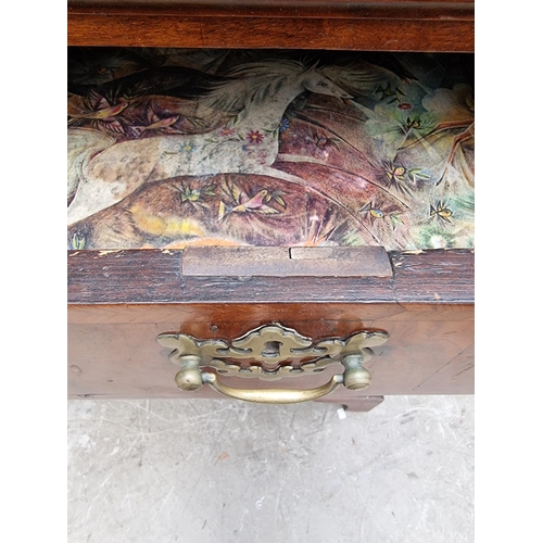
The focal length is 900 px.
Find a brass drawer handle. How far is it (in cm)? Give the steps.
Location: (272, 361)
Opposite edges: (172, 361), (371, 356)
Span in the image = √((371 − 172)² + (361 − 356)²) = 199 px
Actual span ≈ 9.2 cm
Distance = focal length × actual span ÷ span in the image = 900 × 9.2 ÷ 199 = 41.6 cm
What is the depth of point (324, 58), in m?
0.468
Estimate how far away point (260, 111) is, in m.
0.450
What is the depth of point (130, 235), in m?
0.410
